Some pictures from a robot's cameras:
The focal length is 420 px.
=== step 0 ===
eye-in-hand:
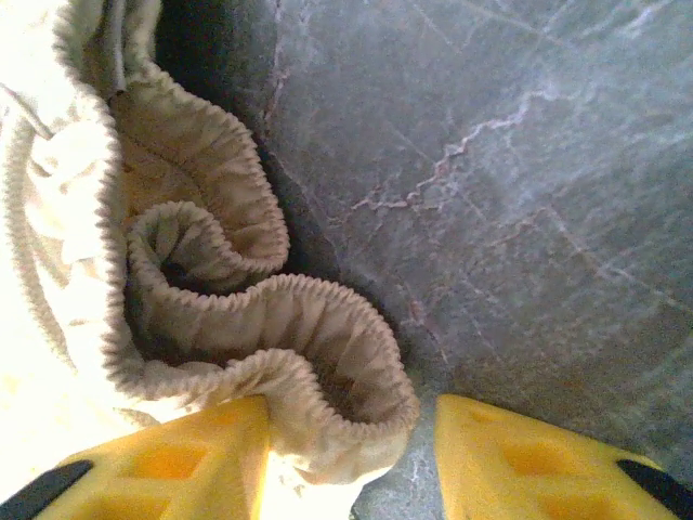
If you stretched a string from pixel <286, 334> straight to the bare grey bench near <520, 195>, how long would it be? Roughly 5.8 centimetres in a straight line.
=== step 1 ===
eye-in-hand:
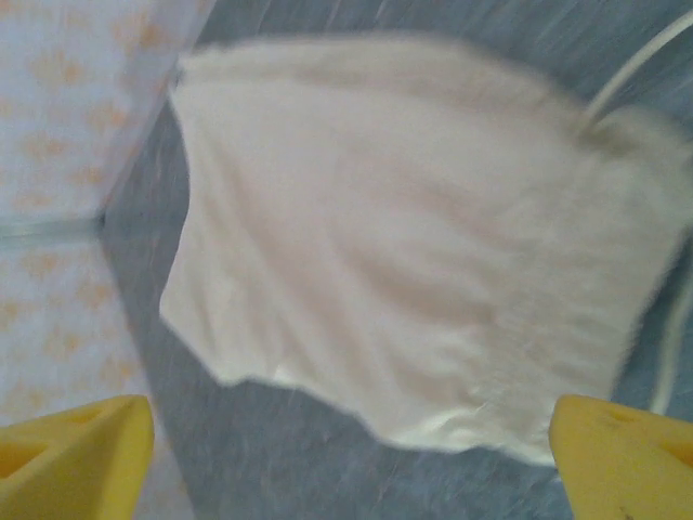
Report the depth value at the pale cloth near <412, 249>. I'd estimate 23.8 centimetres.
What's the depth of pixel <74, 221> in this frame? Looks like 72.9 centimetres.
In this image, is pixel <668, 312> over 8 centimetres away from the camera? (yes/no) yes
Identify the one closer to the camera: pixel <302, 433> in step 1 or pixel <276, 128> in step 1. The closer one is pixel <276, 128> in step 1.
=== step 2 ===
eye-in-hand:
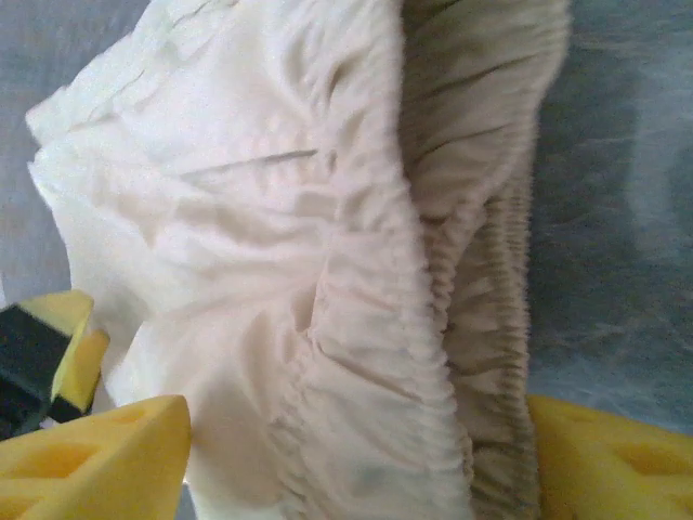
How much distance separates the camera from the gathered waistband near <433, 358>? Roughly 6.7 centimetres from the viewpoint.
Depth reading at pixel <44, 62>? About 39.2 centimetres.
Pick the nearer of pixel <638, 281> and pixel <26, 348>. Pixel <638, 281> sits closer.
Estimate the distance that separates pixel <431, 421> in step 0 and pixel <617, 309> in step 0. Roughly 5.6 centimetres.
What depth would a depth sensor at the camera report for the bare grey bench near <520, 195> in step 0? Somewhere near 6.2 centimetres.
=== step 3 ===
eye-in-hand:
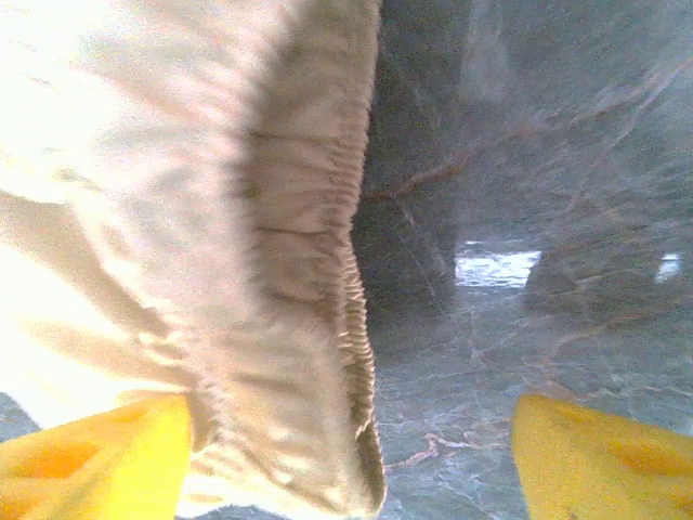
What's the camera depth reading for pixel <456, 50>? Looks like 8.6 centimetres.
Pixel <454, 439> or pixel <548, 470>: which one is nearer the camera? That's pixel <548, 470>.
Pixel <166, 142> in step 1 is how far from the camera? The camera is 50.9 centimetres from pixel <166, 142> in step 1.
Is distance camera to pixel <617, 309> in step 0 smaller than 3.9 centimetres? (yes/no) no
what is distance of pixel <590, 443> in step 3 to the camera It's roughly 6.9 centimetres from the lens.
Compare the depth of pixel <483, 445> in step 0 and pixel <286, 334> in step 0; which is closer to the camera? Pretty sure it's pixel <483, 445> in step 0.
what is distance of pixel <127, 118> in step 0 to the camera I'd say 10.2 centimetres.
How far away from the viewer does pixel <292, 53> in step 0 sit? Somewhere near 9.0 centimetres.
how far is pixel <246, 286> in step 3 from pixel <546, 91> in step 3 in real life Just about 7.4 centimetres.
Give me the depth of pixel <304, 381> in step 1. That's 31.8 centimetres.
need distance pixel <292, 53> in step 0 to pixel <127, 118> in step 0 That's roughly 4.5 centimetres.
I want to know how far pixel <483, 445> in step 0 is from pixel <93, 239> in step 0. I'd say 7.8 centimetres.
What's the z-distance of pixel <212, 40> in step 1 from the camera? Around 41.1 centimetres.
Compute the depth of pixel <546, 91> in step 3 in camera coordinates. I'd estimate 8.4 centimetres.
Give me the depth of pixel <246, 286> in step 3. I'd estimate 9.4 centimetres.
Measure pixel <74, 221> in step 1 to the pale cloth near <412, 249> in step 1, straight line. It comes to 71.4 centimetres.
